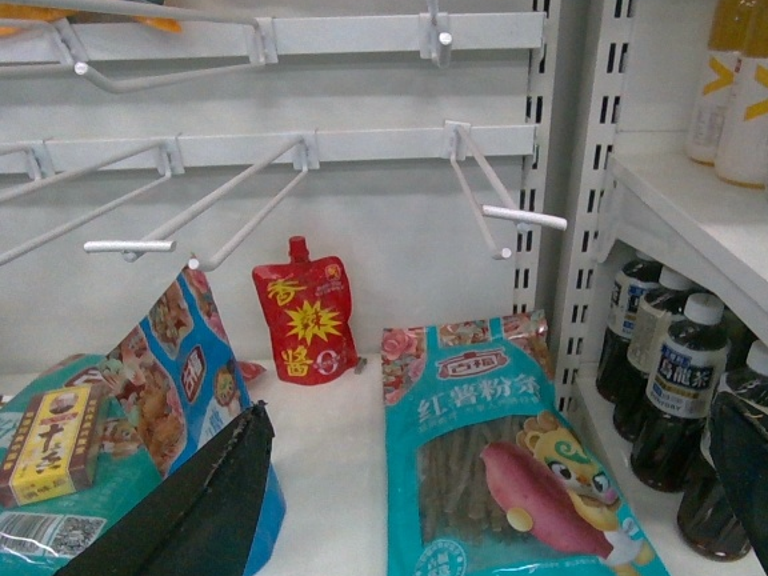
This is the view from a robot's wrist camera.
1. Identify whether the dark cola bottle @ x=695, y=348 is left or right of the gripper in the image.
Right
2. Ignoring left-right and up-down, how far ahead of the fingers along the gripper's pointing direction is the teal snack bag @ x=511, y=520 in inches?
About 7.4 inches
3. How far must the jaws travel forward to reach the level of the dark cola bottle @ x=695, y=348 in inches?
About 12.0 inches
4. What's the horizontal offset of the teal snack bag @ x=511, y=520 from the tool tip in this view in inches?
1.9 inches right
5. Report the teal snack bag @ x=511, y=520's offset above or below the gripper's aim line in the end effector's frame. (Unit: inches)
10.6 inches down
